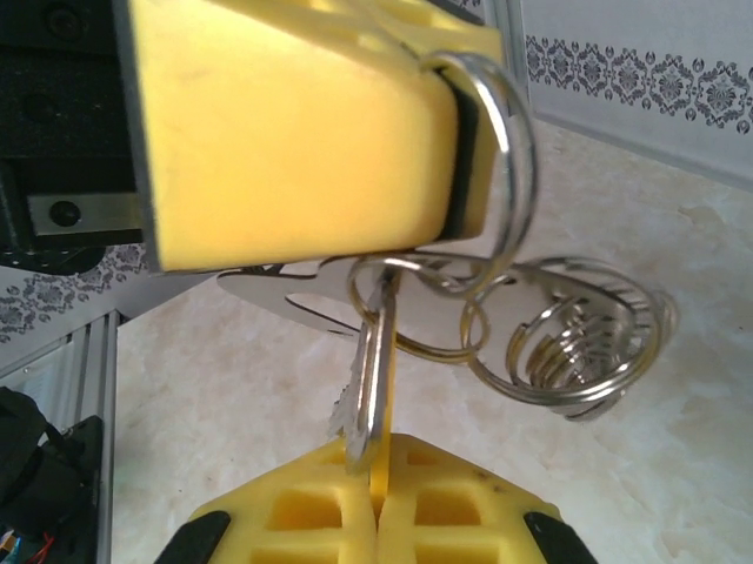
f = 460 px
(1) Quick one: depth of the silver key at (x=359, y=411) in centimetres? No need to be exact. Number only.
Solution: 7
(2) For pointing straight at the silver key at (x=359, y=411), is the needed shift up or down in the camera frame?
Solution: up
